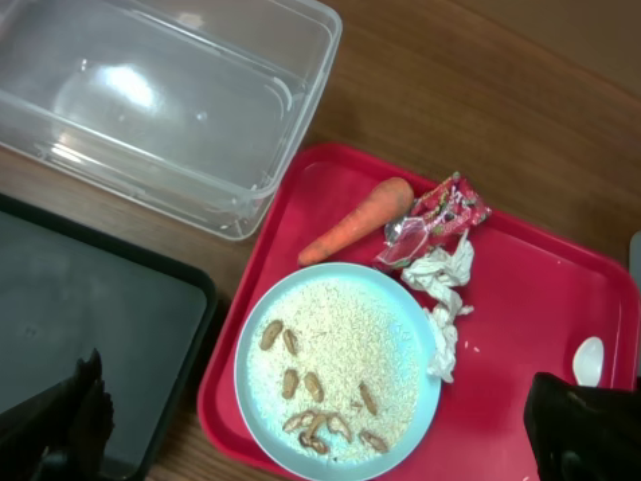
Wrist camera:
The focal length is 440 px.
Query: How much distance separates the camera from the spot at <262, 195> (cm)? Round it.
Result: 31 centimetres.
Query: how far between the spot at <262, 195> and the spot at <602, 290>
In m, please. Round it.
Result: 0.40 metres.
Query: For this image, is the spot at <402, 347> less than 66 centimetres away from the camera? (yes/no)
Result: Yes.
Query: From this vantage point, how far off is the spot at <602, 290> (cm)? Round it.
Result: 48 centimetres.
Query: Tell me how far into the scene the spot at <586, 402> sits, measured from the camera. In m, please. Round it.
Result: 0.08 metres.
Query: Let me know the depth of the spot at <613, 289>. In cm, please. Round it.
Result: 48 centimetres.
